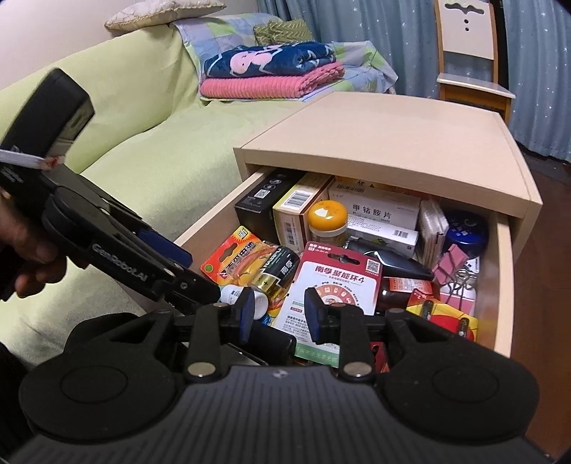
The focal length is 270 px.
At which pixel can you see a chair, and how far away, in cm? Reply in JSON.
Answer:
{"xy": [467, 53], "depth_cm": 91.7}

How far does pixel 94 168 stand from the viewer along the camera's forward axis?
708mm

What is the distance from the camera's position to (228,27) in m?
0.990

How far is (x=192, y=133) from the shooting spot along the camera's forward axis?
2.232 feet

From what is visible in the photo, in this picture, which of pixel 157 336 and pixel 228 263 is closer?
pixel 157 336

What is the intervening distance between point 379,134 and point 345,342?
309mm

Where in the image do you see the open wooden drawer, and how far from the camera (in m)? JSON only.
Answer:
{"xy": [503, 286], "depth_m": 0.163}

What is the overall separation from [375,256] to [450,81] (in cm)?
106.3

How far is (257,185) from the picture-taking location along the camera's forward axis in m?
0.360

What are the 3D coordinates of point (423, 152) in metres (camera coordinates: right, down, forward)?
(0.157, -0.093, 0.262)

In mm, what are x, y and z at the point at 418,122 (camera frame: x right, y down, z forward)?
(196, -163, 328)

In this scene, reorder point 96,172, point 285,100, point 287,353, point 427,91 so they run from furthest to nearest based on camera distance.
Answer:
1. point 427,91
2. point 285,100
3. point 96,172
4. point 287,353

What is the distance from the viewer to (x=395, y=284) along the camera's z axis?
0.235 metres

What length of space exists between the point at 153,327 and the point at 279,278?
19.7cm

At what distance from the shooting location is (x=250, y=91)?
86.2 centimetres

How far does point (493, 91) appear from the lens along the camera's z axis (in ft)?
2.413

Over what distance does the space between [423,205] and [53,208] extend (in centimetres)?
32.5

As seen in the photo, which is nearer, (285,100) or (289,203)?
(289,203)

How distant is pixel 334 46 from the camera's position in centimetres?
122.9
